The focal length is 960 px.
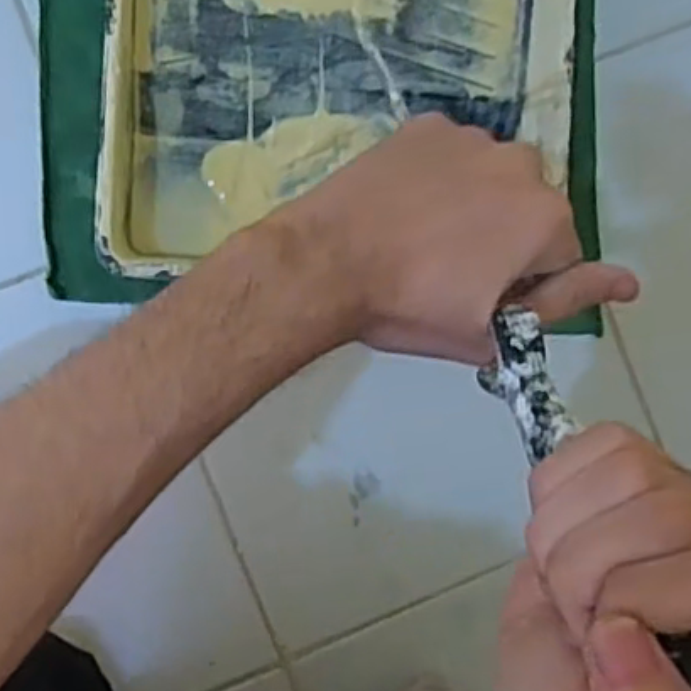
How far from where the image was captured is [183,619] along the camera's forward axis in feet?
2.05

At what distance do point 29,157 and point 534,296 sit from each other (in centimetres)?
38.6

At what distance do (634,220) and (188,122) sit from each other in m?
0.31

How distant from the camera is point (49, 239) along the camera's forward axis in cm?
59.5

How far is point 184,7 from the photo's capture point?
23.38 inches

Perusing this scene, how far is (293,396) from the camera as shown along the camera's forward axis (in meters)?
0.64

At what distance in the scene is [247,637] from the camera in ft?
2.07

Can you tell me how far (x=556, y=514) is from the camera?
26.1 centimetres

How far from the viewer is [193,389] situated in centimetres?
29.5

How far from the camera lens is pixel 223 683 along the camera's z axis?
62.6 centimetres

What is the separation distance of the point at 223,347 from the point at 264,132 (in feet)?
1.15

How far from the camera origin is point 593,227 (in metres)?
0.69

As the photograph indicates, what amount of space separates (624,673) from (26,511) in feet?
0.53

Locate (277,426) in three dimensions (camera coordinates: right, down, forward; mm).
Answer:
(-47, 54, 639)

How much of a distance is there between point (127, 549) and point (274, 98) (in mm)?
308

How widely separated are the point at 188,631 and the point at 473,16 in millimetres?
443

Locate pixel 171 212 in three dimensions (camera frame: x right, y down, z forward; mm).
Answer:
(-115, -87, 616)

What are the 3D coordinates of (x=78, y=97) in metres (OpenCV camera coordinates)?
(-0.174, -0.161, 0.608)
